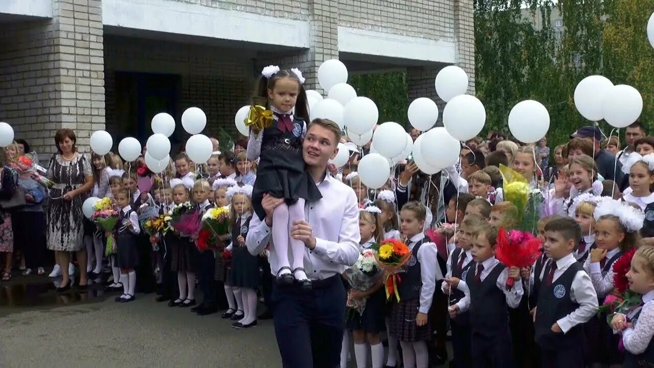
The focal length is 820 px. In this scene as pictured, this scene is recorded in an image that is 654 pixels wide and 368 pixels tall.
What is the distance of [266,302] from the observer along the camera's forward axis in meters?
8.55

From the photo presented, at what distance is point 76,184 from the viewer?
33.7ft

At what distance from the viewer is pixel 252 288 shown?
27.1 ft

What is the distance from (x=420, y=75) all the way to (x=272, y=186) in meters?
14.5

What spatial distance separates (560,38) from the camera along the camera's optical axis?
25828mm

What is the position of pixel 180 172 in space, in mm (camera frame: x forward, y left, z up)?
(9891, 1769, 138)

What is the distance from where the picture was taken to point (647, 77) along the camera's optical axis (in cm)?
2167

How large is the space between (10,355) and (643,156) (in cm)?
586

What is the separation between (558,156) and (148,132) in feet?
29.7

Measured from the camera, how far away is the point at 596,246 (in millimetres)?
5562

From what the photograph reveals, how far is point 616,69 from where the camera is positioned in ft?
78.4

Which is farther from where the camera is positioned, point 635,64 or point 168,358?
point 635,64

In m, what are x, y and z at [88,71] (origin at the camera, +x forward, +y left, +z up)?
(10.98, 3.19, 1.51)

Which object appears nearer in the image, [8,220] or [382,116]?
[8,220]

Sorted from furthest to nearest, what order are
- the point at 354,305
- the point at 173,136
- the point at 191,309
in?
1. the point at 173,136
2. the point at 191,309
3. the point at 354,305

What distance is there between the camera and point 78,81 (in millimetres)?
10867

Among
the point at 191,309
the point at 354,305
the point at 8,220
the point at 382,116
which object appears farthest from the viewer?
the point at 382,116

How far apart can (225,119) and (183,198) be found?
306 inches

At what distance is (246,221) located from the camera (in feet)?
26.3

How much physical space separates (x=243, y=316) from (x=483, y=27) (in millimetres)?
19062

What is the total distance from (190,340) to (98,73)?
15.8 feet

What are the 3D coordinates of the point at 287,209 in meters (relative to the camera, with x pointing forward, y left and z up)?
(4.00, 0.19, -0.12)

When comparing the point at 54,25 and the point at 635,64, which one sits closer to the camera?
the point at 54,25
